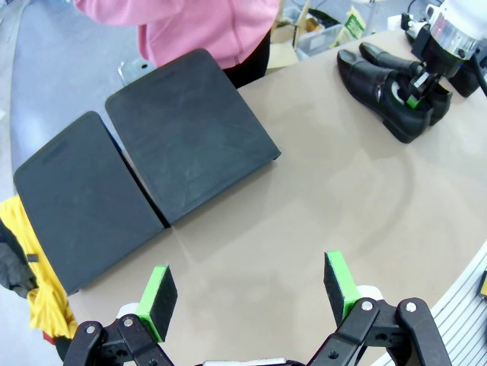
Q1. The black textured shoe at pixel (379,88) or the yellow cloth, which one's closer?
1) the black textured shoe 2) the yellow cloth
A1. 1

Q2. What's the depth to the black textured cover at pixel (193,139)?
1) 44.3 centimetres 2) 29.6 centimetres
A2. 1

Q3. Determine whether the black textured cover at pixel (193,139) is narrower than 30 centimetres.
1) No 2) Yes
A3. 2

